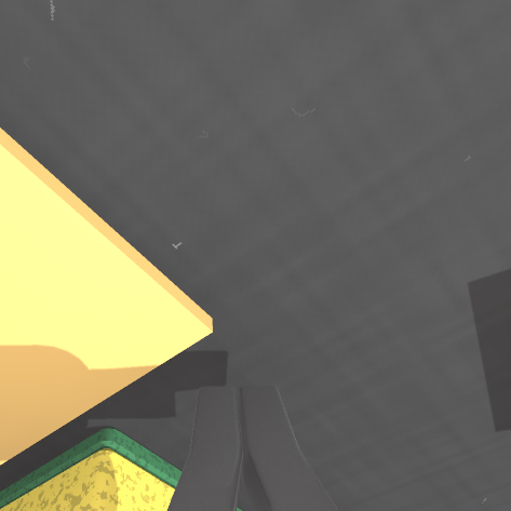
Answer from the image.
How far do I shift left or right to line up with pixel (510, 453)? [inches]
3 inches right

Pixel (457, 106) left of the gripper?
no

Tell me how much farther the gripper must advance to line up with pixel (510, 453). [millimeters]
about 12 millimeters

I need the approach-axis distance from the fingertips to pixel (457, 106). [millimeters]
about 12 millimeters

